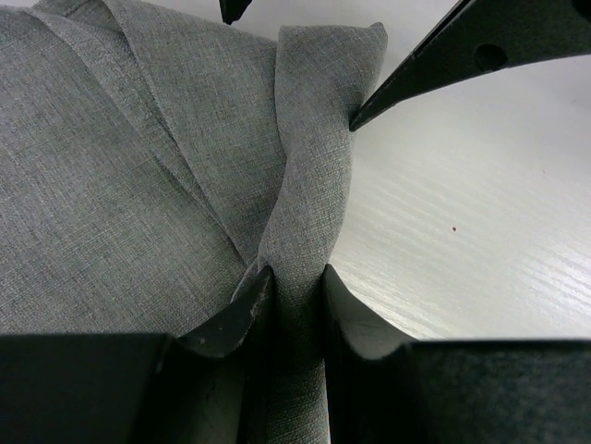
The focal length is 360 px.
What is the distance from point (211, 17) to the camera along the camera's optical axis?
0.631 ft

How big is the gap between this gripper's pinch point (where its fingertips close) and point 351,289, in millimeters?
33

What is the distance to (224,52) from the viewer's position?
0.18 meters

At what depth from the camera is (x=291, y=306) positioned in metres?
0.13

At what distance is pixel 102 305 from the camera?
14.5 centimetres

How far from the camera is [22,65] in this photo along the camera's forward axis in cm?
16.7

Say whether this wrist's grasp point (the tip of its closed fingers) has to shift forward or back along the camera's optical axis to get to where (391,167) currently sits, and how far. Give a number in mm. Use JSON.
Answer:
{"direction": "forward", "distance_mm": 38}

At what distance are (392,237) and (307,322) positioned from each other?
70mm

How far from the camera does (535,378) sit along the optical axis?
0.03 m

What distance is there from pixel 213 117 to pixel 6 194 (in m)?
0.09

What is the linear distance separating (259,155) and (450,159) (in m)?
0.10

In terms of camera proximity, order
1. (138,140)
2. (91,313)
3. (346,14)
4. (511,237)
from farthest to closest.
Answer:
(346,14) → (511,237) → (138,140) → (91,313)

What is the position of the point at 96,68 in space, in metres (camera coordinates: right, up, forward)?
(-0.095, 0.072, 0.166)

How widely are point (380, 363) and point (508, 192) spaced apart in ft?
0.63

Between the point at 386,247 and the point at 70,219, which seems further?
the point at 386,247

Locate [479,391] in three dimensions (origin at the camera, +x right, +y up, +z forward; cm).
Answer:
(1.6, -1.5, 3.1)

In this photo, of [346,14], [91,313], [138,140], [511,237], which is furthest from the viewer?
[346,14]

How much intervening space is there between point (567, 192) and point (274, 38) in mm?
185

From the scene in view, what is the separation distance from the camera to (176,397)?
34 mm

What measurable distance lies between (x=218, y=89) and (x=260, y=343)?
0.14 metres

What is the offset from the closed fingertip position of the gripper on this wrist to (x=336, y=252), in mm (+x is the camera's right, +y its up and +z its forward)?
(19, 5, 21)

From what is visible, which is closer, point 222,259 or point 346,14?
point 222,259

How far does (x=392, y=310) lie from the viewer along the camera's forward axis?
0.17 metres

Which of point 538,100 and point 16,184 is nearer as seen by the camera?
point 16,184

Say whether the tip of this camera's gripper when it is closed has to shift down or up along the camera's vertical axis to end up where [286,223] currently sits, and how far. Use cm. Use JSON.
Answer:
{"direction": "up", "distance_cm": 1.9}

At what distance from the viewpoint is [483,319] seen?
0.570 feet

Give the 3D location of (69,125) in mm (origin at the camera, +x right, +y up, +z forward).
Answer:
(-105, 44, 162)
